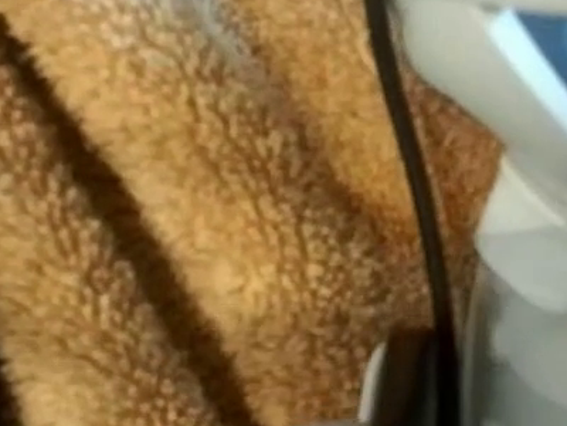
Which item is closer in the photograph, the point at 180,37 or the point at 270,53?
the point at 180,37

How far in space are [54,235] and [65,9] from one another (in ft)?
0.108

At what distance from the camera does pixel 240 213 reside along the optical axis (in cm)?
16.3

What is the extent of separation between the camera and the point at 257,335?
169 millimetres

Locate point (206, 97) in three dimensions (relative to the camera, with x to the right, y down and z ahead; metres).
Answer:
(-0.011, -0.017, 0.160)

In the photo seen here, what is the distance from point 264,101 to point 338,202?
2.1 centimetres

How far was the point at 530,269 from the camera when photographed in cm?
14.3

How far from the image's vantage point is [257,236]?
164 mm

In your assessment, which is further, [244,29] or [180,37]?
[244,29]

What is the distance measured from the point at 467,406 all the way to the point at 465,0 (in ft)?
0.241

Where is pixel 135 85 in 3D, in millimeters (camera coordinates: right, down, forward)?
(-21, -18, 157)

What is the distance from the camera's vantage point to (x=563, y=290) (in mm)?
142

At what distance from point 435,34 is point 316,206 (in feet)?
0.173

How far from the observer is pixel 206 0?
0.586ft

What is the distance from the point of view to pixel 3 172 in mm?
160

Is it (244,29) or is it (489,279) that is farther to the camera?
(244,29)

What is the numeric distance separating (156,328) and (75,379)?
0.62 inches

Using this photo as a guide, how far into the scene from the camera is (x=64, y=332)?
6.34 inches

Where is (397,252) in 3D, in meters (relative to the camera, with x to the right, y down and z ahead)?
(0.020, 0.007, 0.181)

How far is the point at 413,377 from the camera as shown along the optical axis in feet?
0.463

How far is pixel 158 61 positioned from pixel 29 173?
26 millimetres
